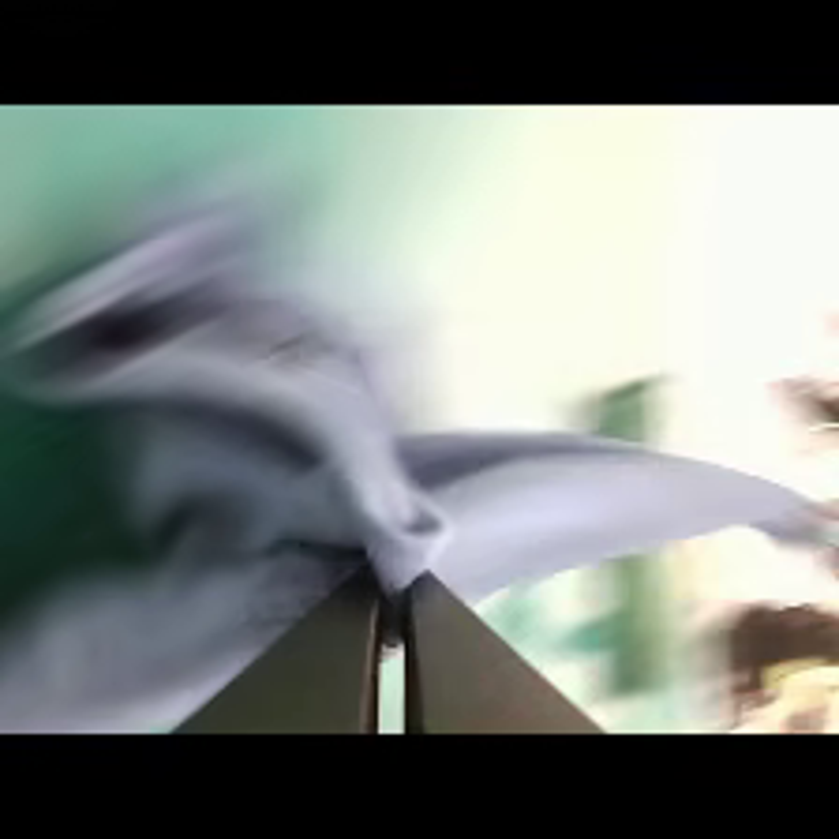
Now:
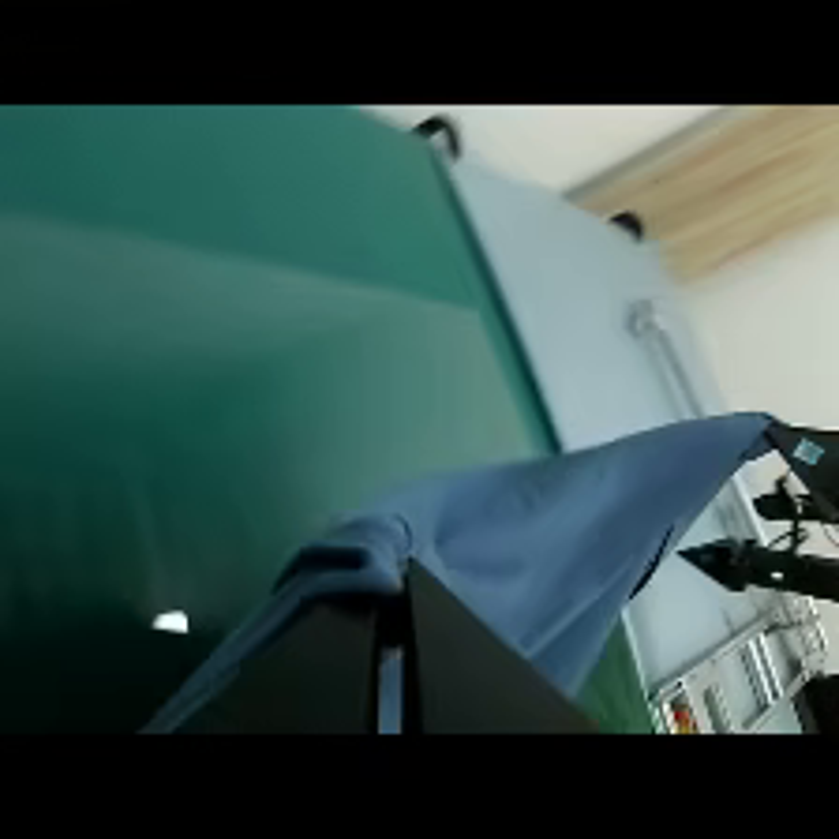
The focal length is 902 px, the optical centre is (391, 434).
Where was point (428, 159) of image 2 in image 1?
out of view
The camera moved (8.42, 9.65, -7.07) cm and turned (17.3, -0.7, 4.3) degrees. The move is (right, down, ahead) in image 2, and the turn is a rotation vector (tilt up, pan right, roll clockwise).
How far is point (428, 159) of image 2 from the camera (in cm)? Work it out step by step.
Same point in image 1: out of view, so can't triangulate
Depth by eye ~ 127.9 cm
